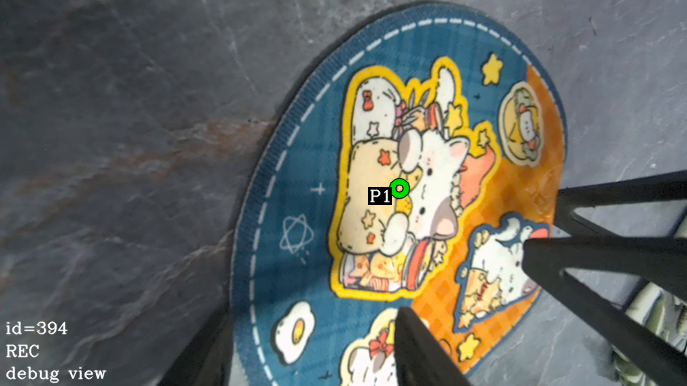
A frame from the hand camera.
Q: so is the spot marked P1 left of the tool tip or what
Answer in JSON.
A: {"answer": false}
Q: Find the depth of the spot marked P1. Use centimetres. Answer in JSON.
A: {"answer_cm": 11.5}
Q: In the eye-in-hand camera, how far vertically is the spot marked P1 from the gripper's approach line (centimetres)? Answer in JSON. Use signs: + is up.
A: {"up_cm": 2.5}
